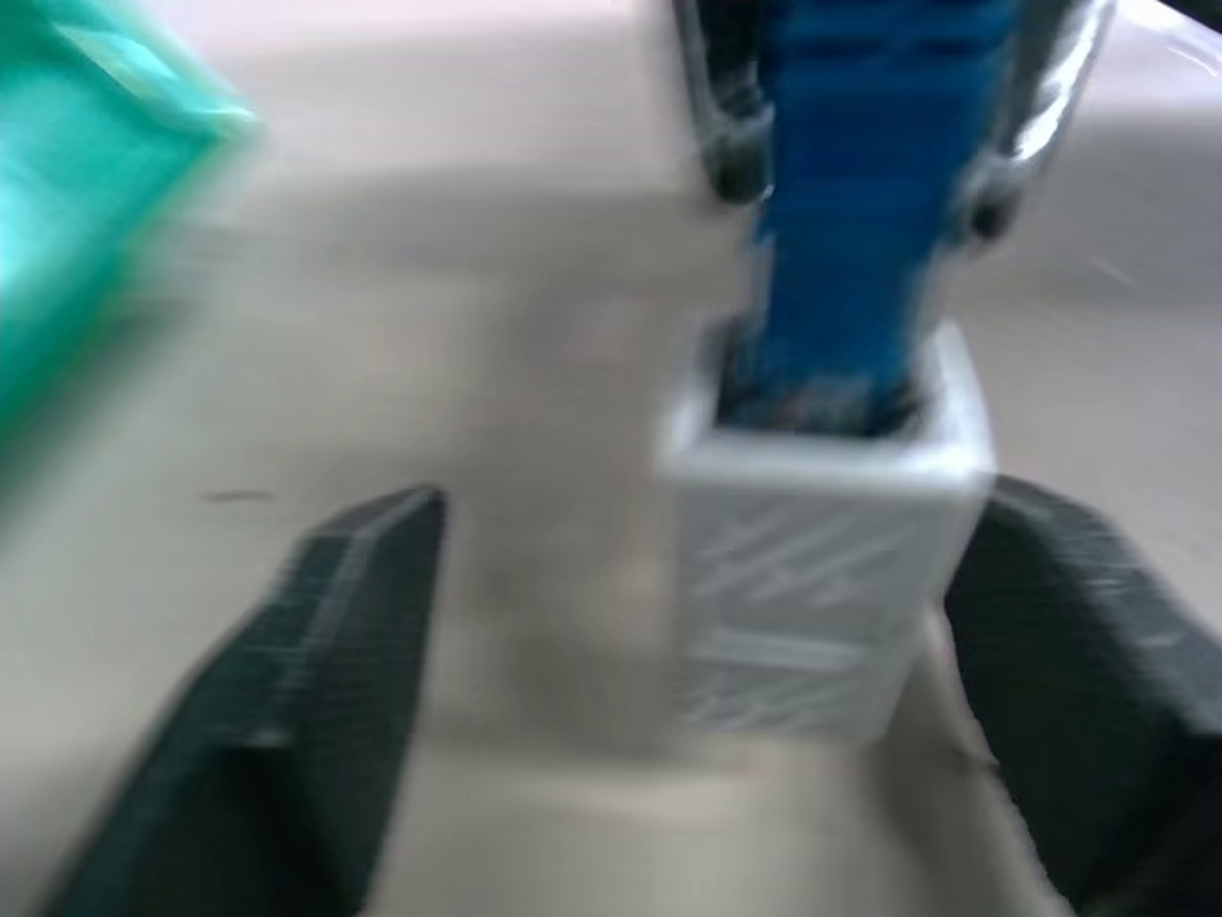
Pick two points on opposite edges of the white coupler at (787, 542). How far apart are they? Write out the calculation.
Physical span ≈ 2.8 cm
Edges: (678, 551), (971, 528)
Span in pixels = √((971 − 678)² + (551 − 528)²) = 294 px
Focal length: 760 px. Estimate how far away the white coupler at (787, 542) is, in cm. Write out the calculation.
Depth = focal length × physical span ÷ span in pixels = 760 × 2.8 ÷ 294 = 7.2 cm
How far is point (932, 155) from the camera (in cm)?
5.8
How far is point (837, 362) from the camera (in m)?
0.07
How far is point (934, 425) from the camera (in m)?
0.07
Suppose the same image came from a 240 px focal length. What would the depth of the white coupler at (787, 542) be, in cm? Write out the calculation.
Depth = focal length × physical span ÷ span in pixels = 240 × 2.8 ÷ 294 = 2.3 cm
